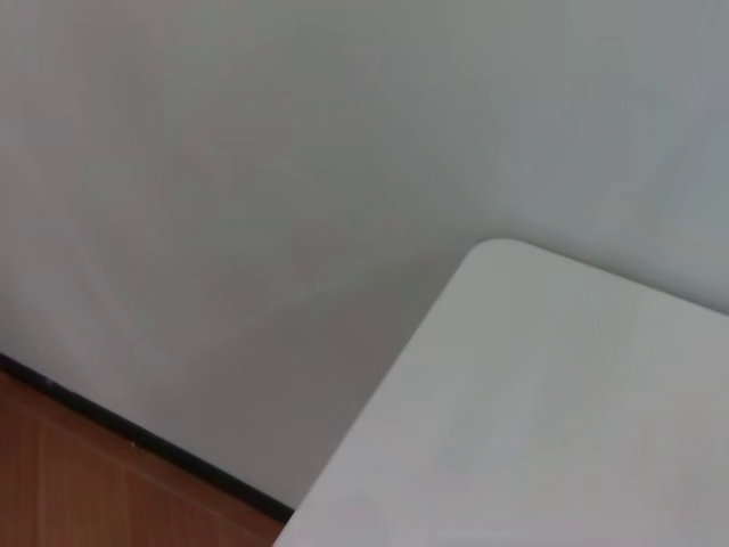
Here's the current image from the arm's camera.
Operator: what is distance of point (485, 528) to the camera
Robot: 32.7 cm
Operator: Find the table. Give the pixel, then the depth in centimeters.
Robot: (546, 409), 37.1 cm
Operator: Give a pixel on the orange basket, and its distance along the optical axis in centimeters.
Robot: This photo doesn't show any orange basket.
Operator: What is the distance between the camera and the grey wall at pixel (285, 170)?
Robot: 53.1 cm
